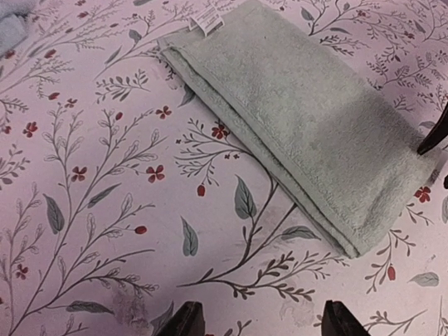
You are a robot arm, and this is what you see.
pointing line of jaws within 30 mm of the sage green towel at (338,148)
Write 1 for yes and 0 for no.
0

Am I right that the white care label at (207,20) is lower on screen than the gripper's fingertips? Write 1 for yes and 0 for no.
0

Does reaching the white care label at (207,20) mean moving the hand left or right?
left

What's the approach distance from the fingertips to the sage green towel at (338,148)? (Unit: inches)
5.2 in

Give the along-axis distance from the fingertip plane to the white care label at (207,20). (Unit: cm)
20.9 cm

